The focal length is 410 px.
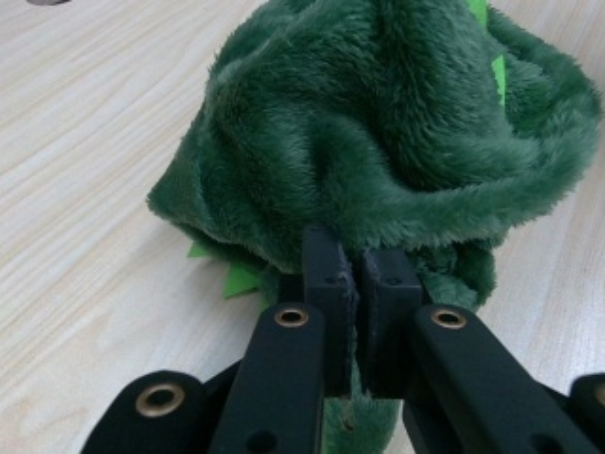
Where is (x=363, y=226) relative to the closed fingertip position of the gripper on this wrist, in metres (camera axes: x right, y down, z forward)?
(0.002, -0.008, -0.024)

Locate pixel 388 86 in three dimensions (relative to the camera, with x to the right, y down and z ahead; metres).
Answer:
(0.018, -0.030, 0.087)

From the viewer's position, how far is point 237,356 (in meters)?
0.16

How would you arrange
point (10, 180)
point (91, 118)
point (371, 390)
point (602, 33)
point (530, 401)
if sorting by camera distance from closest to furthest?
point (530, 401), point (371, 390), point (10, 180), point (91, 118), point (602, 33)

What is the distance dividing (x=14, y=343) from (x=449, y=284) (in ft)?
0.56

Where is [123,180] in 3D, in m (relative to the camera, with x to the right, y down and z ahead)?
(-0.093, -0.024, 0.216)

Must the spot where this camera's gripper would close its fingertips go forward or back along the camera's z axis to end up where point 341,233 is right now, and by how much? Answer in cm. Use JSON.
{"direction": "back", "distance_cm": 2.0}

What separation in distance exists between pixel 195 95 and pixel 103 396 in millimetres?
177

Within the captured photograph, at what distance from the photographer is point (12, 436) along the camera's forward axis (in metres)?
0.15

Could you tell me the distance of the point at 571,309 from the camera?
0.17 m

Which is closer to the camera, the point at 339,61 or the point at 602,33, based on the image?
the point at 339,61

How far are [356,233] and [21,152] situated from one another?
0.735 feet

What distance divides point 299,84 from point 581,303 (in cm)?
15.4

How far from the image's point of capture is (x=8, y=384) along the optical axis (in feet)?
0.52

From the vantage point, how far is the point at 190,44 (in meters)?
0.29

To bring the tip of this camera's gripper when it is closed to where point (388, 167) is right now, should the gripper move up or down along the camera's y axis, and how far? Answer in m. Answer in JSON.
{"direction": "up", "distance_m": 0.021}

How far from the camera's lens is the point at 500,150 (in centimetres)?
8.4

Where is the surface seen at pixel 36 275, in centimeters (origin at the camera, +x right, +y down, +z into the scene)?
(-11.9, 2.2, 18.4)

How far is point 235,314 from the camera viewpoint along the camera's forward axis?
17.1 centimetres

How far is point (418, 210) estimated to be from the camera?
3.42 inches

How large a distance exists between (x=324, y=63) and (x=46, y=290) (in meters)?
0.16

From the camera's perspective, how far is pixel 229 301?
0.17 m

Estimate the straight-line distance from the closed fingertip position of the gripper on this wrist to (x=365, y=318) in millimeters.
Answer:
35

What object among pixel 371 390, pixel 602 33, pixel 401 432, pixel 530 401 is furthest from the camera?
pixel 602 33

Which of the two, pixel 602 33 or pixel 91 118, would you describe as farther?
pixel 602 33

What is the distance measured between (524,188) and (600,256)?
13.4cm

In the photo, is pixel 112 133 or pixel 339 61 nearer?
pixel 339 61
